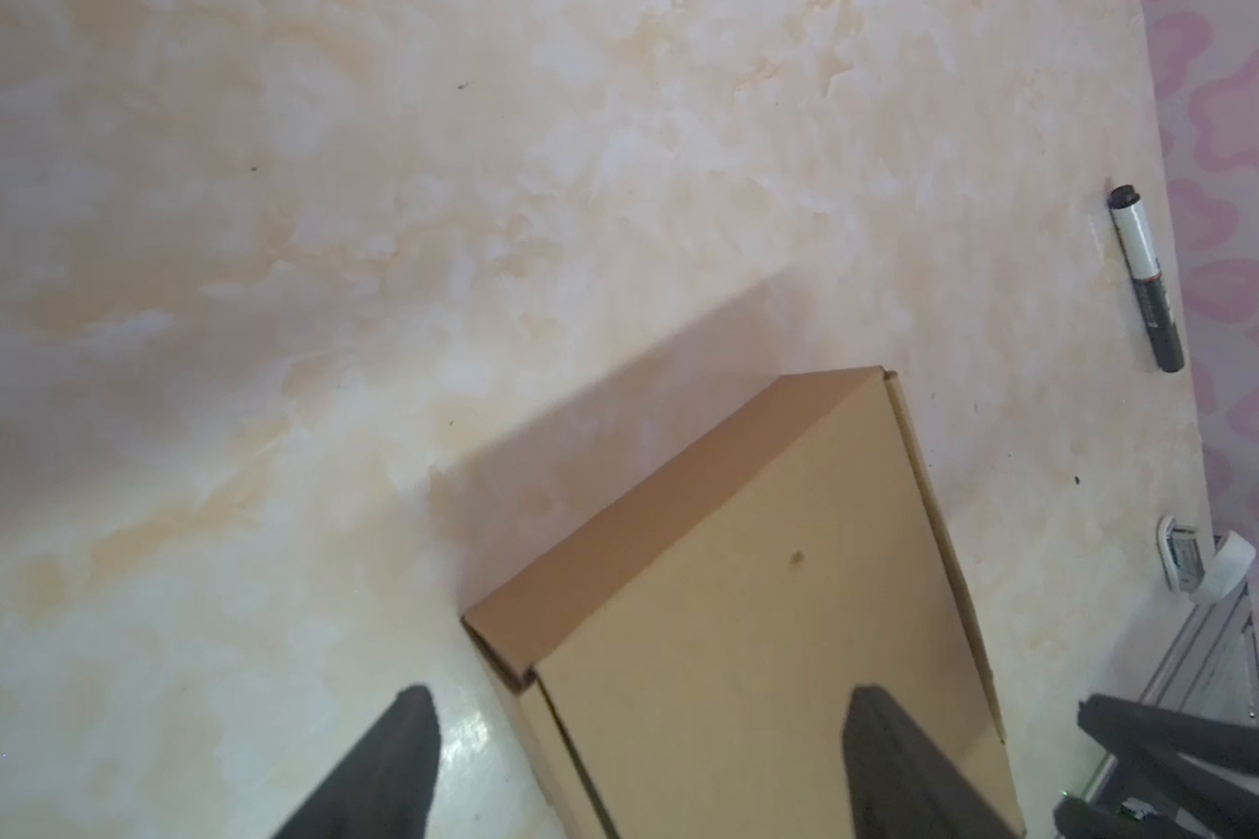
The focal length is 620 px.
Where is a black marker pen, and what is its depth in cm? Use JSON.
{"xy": [1123, 201], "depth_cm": 41.9}
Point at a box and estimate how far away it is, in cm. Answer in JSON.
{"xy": [684, 643], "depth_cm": 16.1}
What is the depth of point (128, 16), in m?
0.143
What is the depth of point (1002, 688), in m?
0.343
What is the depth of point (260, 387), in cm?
15.5
